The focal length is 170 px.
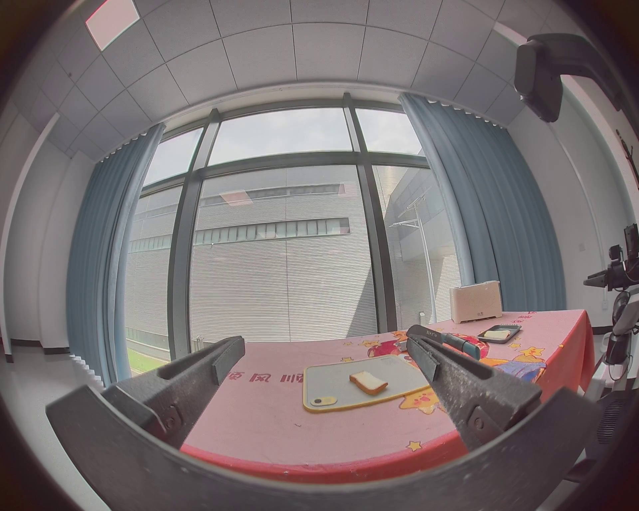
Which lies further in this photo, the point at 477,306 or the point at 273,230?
the point at 273,230

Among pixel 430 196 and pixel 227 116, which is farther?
pixel 227 116

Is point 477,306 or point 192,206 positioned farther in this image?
point 192,206

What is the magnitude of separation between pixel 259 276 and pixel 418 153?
167.8 cm

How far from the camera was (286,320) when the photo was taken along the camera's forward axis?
1012mm

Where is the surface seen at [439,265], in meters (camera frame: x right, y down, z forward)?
(0.837, 0.072, 1.066)

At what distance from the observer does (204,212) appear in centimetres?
117.0

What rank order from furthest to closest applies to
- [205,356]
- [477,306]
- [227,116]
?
1. [227,116]
2. [477,306]
3. [205,356]

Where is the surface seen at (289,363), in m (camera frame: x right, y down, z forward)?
(-0.083, 0.304, 0.440)

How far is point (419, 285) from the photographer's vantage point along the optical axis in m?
1.040

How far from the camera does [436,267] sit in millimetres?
1064

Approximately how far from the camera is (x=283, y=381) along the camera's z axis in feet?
1.099

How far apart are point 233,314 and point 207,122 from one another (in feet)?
6.025

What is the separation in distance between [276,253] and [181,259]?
28.24 inches

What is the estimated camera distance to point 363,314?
102.4 cm

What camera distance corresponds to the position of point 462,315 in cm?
60.0

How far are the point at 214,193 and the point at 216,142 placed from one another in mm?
665

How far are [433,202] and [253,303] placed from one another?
1.489m

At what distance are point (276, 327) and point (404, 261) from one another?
91.5cm

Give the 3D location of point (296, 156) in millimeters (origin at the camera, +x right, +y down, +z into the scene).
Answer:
(-178, -779, 1241)

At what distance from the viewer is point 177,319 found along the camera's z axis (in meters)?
0.941

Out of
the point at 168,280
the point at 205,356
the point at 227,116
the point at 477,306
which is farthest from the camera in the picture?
the point at 227,116

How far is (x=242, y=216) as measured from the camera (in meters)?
1.148
